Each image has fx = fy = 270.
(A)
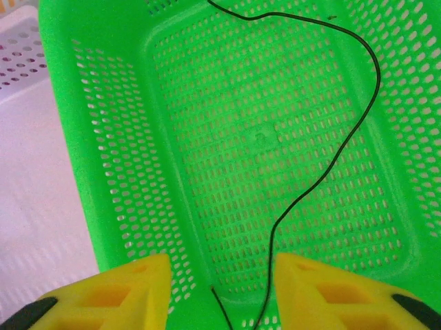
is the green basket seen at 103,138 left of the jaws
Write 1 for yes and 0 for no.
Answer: 1
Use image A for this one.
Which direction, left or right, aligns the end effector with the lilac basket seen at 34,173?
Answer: left
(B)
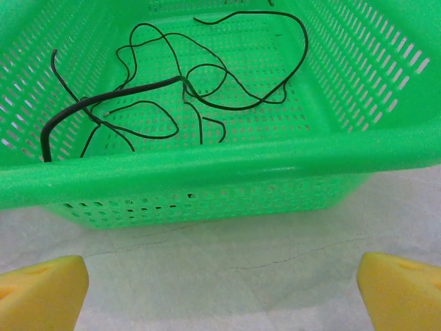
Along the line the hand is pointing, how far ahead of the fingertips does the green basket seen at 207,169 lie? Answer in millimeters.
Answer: 6
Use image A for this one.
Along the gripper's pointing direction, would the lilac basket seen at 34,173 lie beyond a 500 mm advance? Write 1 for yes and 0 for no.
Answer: 0
